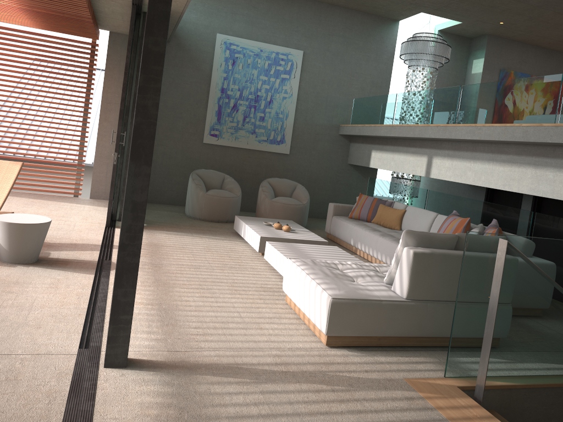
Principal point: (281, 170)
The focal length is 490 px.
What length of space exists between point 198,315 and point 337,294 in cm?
108

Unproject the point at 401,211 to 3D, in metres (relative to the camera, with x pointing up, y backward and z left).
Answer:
(-0.60, -7.08, -1.74)

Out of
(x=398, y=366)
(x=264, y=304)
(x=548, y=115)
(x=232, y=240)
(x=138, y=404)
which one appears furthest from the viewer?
(x=232, y=240)

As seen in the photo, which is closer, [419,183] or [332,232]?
[332,232]

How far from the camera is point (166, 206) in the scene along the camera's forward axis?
8.77m

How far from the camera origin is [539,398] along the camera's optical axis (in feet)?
10.9

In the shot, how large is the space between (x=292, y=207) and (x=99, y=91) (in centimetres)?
950

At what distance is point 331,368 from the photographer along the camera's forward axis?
3.10m

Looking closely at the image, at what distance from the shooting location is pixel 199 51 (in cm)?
899

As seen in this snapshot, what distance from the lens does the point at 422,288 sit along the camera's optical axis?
3.56 m

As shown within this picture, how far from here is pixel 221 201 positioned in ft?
25.7

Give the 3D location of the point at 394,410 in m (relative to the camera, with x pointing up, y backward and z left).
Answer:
(-1.32, -2.68, -0.62)

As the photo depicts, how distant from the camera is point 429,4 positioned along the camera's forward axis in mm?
8890

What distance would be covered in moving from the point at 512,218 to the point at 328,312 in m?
4.08

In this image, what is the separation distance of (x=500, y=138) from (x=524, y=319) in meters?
2.83

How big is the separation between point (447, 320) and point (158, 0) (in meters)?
2.97

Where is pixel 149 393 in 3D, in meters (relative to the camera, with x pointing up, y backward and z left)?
(-1.15, -2.51, 0.68)

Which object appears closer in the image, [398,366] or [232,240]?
[398,366]

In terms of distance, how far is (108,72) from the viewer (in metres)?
8.54

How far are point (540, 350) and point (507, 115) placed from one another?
128 inches

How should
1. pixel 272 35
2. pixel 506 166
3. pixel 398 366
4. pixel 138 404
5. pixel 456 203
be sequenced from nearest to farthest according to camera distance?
1. pixel 138 404
2. pixel 398 366
3. pixel 506 166
4. pixel 456 203
5. pixel 272 35

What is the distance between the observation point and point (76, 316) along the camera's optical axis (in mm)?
3414

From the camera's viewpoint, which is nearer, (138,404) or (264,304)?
(138,404)
